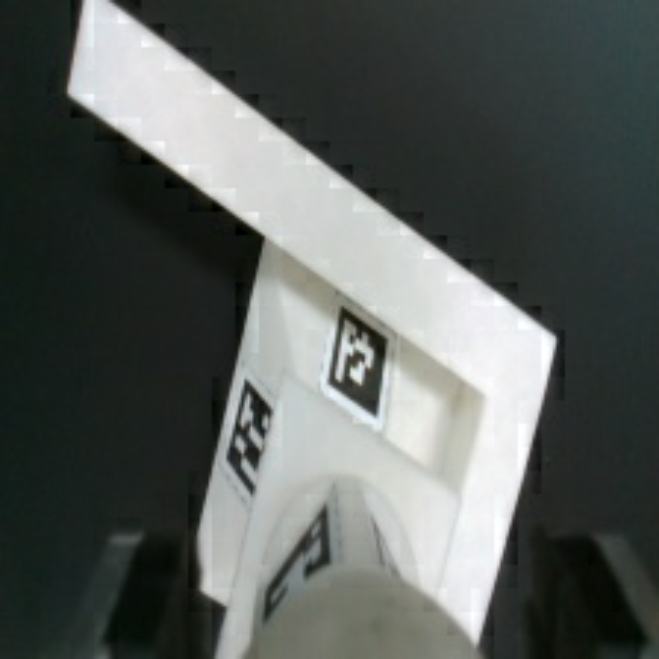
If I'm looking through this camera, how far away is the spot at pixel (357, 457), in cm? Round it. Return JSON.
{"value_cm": 13}

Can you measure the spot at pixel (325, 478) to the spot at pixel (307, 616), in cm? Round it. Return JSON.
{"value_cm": 5}

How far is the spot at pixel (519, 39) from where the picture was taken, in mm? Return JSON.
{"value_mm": 187}

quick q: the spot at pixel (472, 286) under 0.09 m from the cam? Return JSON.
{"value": false}

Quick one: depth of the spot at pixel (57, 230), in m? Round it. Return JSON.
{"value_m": 0.18}

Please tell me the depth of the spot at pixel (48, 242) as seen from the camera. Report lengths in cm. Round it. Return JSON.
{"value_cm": 18}

